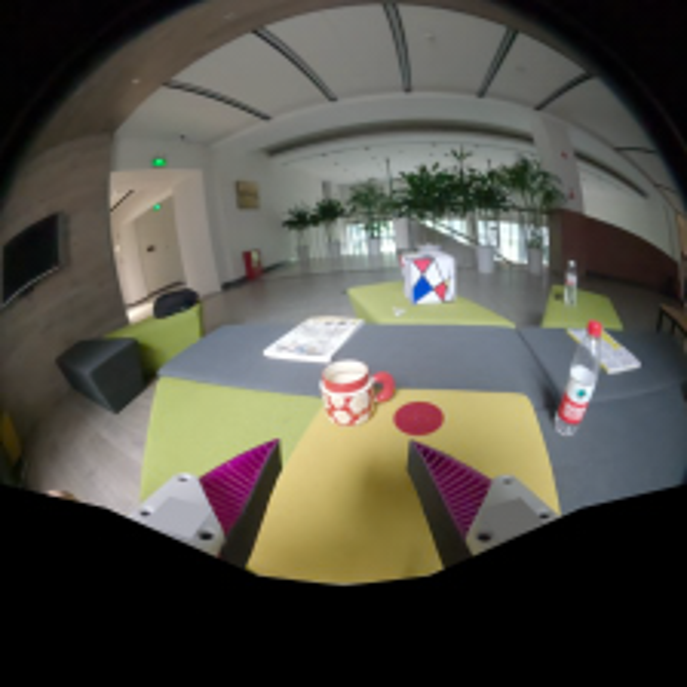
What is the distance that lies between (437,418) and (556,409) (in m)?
0.31

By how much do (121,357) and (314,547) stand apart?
1.77m

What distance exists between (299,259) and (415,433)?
22.666 feet

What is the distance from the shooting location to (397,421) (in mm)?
452

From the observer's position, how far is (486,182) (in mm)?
3044

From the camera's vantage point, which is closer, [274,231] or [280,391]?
[280,391]

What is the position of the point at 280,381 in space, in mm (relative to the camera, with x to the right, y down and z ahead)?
(-171, 106, 708)

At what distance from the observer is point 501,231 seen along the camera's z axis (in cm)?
462.9

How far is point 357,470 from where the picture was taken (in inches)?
14.73

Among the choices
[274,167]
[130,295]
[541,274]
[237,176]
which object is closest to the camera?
[541,274]

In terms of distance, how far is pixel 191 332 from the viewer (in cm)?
173.3

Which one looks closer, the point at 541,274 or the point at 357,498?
the point at 357,498

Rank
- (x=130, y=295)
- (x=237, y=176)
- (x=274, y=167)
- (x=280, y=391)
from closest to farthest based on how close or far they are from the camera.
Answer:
1. (x=280, y=391)
2. (x=237, y=176)
3. (x=274, y=167)
4. (x=130, y=295)

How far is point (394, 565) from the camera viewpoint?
224mm

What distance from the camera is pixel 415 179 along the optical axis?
3216 millimetres

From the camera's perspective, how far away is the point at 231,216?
15.211 feet

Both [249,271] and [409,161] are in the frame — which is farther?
[409,161]

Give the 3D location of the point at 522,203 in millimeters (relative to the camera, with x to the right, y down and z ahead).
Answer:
(2859, -2215, 3106)

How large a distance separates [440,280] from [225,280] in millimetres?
4714

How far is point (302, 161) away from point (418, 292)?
702.8 centimetres

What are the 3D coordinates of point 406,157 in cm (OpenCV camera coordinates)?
(178.0, -526.2, 615.4)

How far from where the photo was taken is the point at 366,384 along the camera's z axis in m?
0.45

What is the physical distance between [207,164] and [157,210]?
11.724 ft
